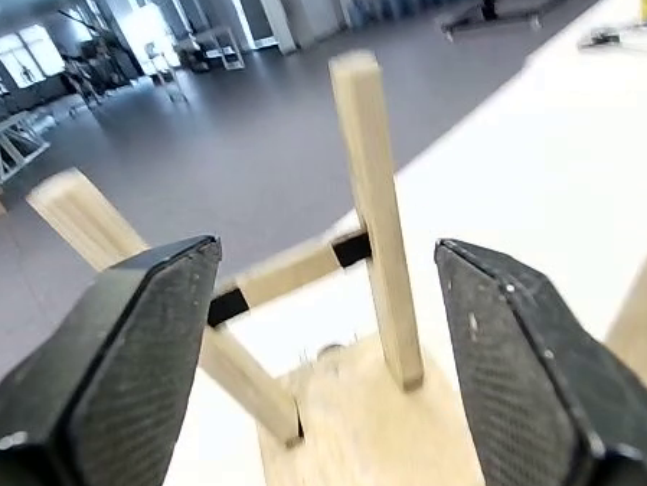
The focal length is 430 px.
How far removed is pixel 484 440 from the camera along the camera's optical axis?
0.253ft

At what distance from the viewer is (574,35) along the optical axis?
81.4 centimetres

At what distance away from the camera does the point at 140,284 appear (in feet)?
0.231

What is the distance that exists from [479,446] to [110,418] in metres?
0.062

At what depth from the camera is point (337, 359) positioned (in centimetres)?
36.6

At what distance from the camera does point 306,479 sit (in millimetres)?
291

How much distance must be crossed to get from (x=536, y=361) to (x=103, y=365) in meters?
0.057

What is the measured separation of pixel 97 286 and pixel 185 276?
1.8 centimetres

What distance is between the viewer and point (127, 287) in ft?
0.229

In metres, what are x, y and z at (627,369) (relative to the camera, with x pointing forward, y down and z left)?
(0.057, 0.017, -0.040)

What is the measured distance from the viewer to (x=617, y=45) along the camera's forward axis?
71.3cm

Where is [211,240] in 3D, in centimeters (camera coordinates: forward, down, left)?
(10.2, -0.1, 2.6)

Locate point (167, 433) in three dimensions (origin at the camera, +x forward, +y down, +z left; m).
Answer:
(0.077, 0.033, 0.027)

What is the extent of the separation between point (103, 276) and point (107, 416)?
0.078 feet

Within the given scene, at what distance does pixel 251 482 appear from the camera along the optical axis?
0.303 m

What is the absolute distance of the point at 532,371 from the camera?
6.0 cm

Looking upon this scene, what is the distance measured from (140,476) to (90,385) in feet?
0.068
